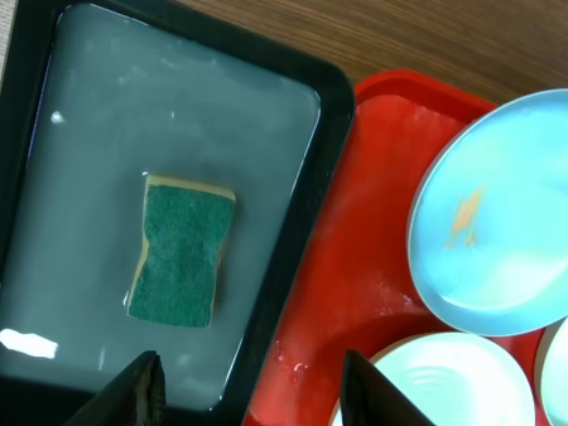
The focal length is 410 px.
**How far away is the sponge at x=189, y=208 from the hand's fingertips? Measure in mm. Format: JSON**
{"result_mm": 163}

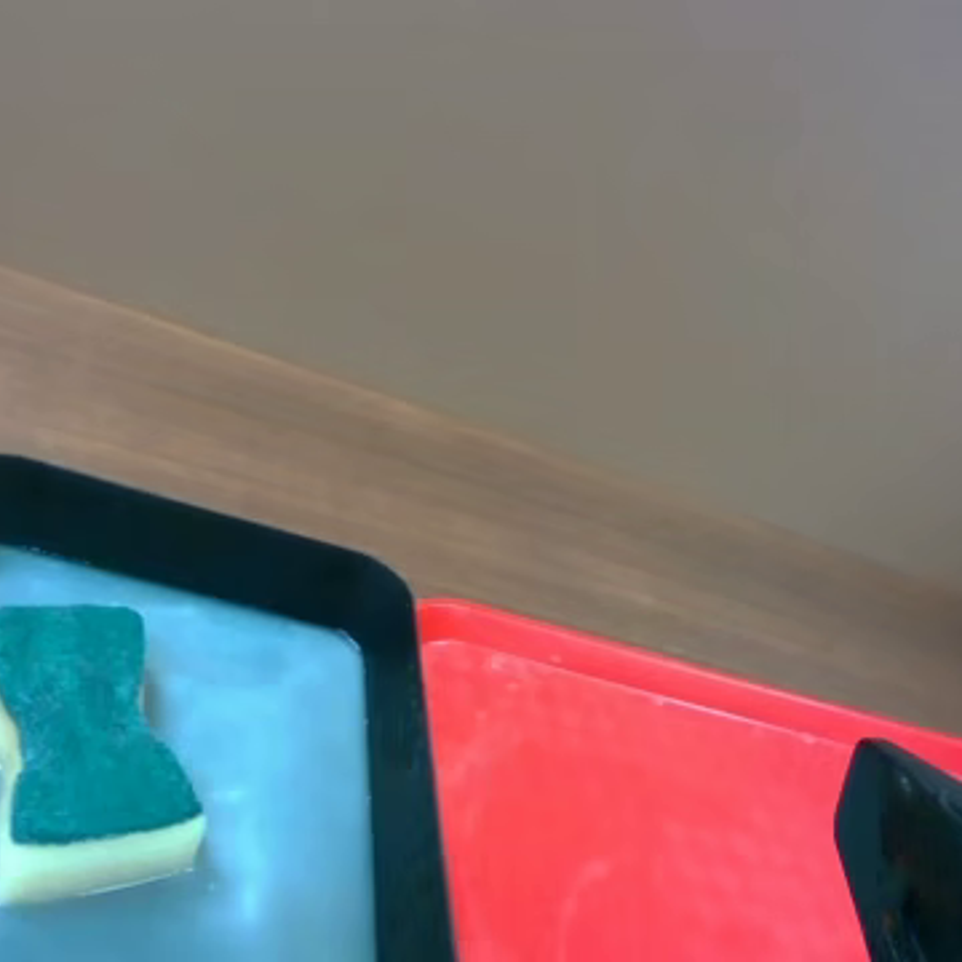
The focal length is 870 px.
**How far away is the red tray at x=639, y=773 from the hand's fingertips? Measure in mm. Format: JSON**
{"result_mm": 317}

